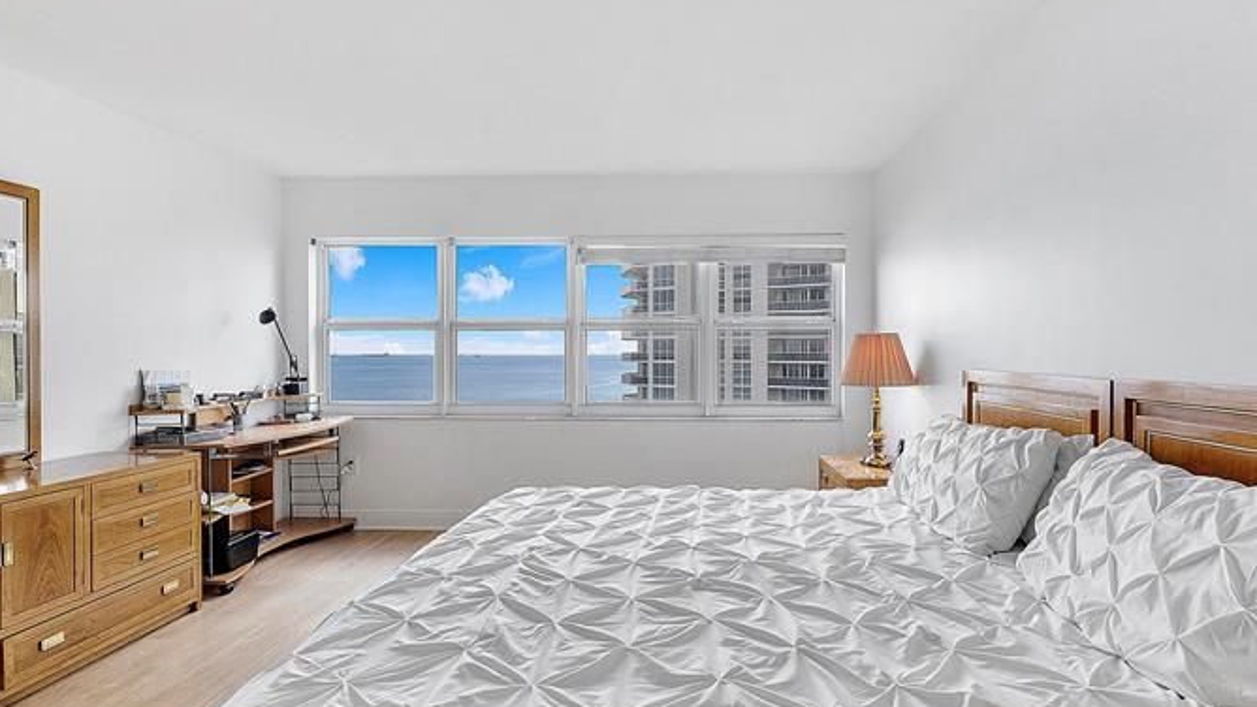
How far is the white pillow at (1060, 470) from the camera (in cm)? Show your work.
Edge pixels: (1092, 435), (1019, 542)
True span: about 39.5 cm
Span in the image = sqrt((1092 - 1019)^2 + (542 - 435)^2) = 130 px
Focal length: about 700 px
Distance from the camera = focal length * true span / span in the image = 700 * 39.5 / 130 = 212.7 cm
